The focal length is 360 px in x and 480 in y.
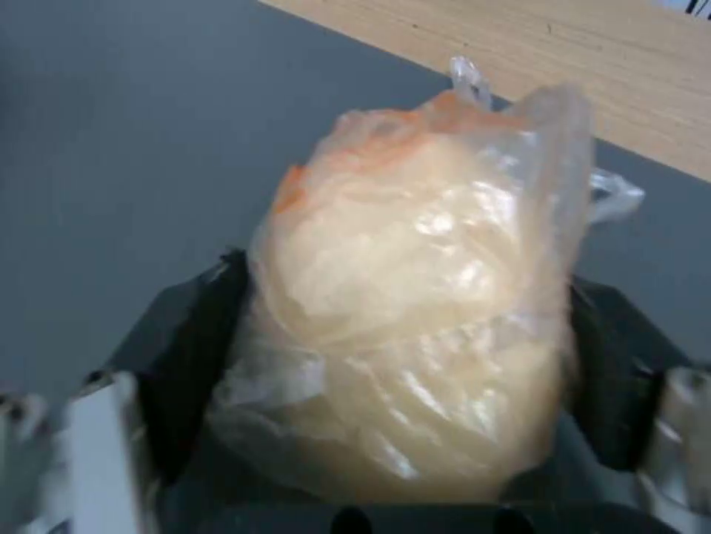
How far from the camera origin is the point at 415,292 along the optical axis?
0.084 m

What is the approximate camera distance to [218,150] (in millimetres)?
156

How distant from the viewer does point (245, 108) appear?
6.77 inches

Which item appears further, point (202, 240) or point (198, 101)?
point (198, 101)

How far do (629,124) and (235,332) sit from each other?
226 millimetres

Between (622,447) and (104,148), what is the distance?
0.191 meters

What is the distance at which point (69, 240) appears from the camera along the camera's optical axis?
0.125 metres

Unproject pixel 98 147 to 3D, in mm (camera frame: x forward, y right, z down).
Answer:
(149, -107, -38)

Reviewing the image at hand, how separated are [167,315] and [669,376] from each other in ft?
0.371

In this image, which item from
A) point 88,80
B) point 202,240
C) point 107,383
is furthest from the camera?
point 88,80

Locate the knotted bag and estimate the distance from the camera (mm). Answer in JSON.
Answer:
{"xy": [415, 297], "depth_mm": 84}

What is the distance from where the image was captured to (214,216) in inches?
5.41

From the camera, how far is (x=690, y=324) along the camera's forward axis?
0.141 metres

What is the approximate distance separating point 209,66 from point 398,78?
100 millimetres

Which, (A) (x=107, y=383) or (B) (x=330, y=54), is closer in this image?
(A) (x=107, y=383)

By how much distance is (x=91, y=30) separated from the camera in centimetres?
19.3

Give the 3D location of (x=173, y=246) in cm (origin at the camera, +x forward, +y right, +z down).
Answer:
(12.8, -6.5, -0.6)

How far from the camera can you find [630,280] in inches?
5.83
